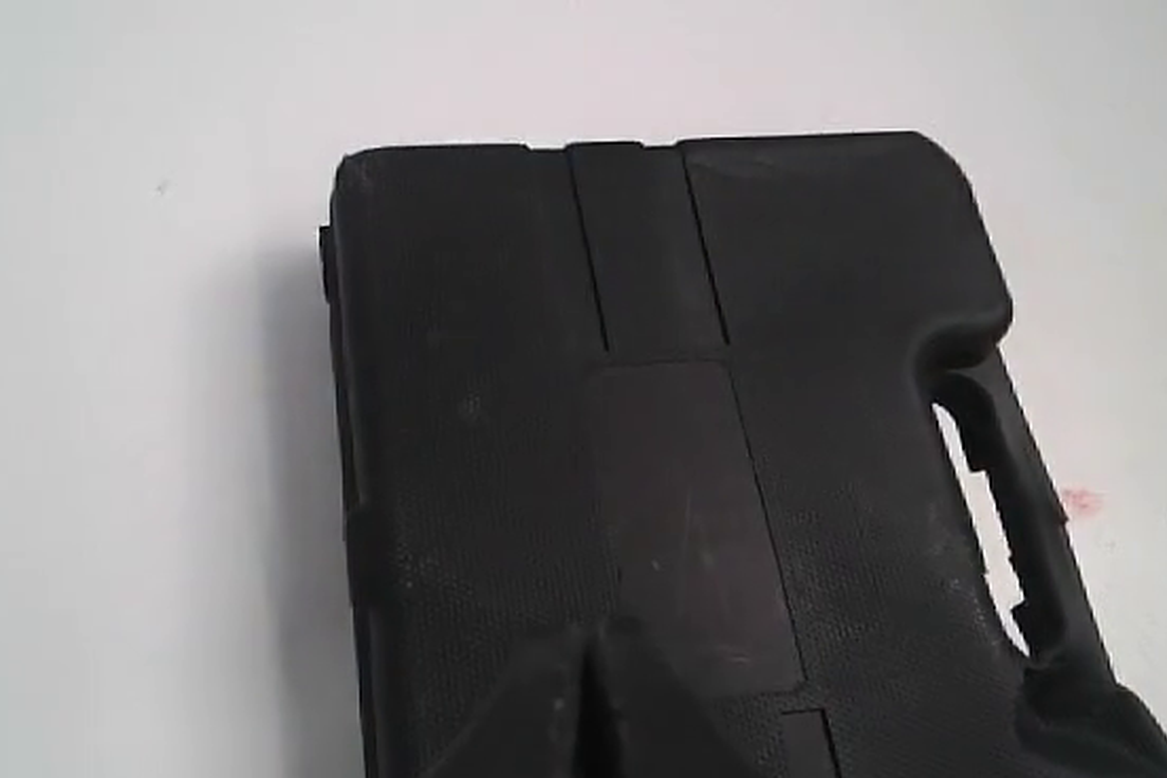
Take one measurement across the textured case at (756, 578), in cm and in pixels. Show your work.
True size ≈ 21.2 cm
Edge pixels: (358, 613), (1070, 551)
Apparent size = √((1070 − 358)² + (613 − 551)²) = 715 px
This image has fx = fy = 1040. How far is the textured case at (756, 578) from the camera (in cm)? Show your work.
Depth = focal length × true size / apparent size = 1040 × 21.2 / 715 = 30.8 cm
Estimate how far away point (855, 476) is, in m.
0.297
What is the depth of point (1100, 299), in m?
0.410
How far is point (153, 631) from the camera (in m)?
0.305
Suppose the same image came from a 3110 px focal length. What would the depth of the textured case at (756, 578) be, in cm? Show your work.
Depth = focal length × true size / apparent size = 3110 × 21.2 / 715 = 92.2 cm
